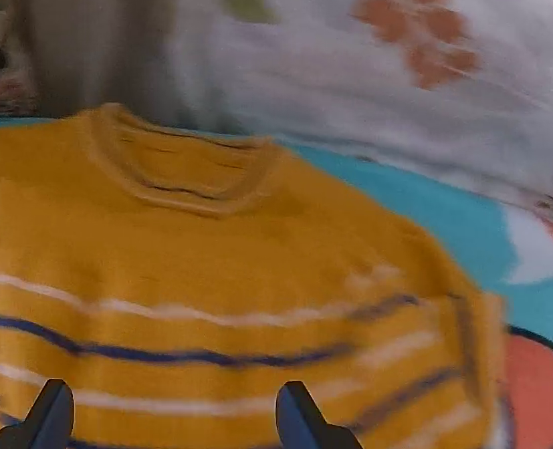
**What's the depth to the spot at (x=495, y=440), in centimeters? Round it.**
About 20 centimeters.

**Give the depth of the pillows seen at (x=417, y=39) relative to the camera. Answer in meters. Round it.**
About 0.22 meters.

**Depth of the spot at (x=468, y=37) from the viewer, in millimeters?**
The spot at (x=468, y=37) sits about 215 millimeters away.

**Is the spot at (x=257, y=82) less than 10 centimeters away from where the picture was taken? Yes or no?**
no

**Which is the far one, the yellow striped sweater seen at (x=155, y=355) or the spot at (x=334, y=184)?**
Looks like the spot at (x=334, y=184).

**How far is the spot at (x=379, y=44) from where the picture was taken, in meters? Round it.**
0.23 meters from the camera.

